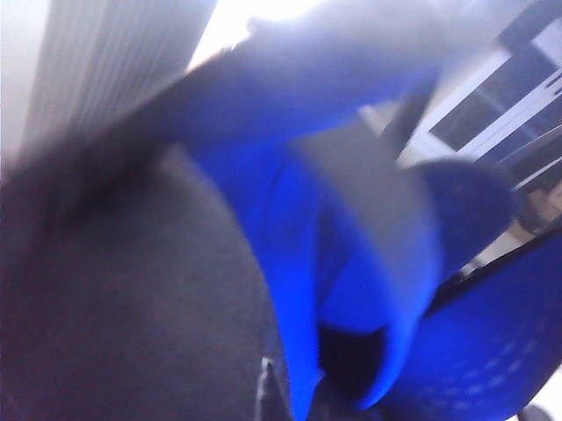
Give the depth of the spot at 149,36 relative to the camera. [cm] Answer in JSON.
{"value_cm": 15.7}
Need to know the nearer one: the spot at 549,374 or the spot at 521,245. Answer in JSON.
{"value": "spot at 521,245"}
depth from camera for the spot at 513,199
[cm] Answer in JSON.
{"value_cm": 39.2}
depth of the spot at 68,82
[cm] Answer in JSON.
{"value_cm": 16.6}
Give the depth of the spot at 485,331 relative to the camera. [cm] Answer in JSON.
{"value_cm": 48.4}
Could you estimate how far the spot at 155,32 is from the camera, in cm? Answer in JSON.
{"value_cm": 15.6}
